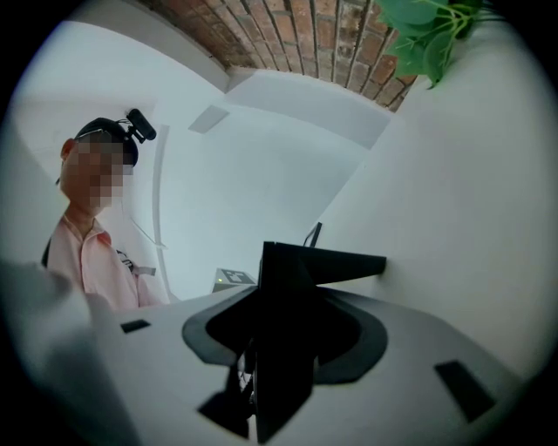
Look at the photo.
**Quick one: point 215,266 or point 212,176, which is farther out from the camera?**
point 215,266

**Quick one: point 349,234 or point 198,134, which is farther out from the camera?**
point 198,134

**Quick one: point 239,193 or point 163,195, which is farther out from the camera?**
point 163,195

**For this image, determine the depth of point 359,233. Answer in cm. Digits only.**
19.2

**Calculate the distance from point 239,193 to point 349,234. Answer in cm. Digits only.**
71.4

